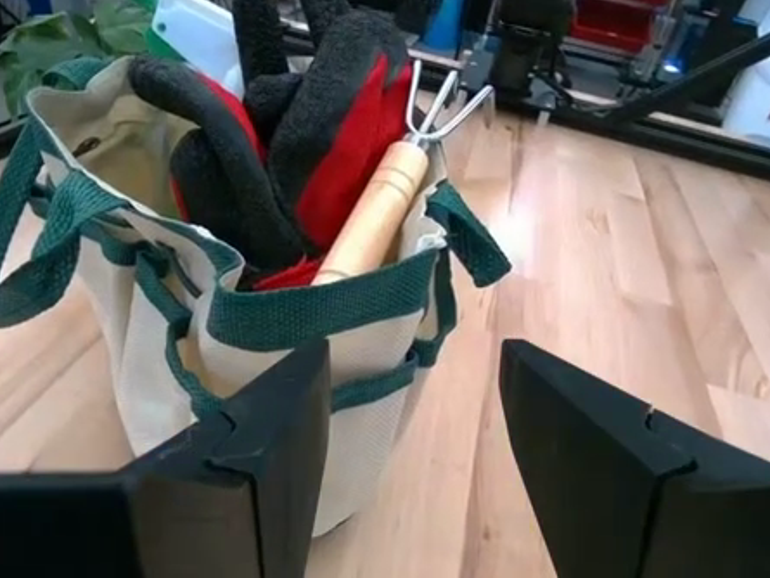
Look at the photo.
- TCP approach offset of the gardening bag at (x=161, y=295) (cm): 6.9
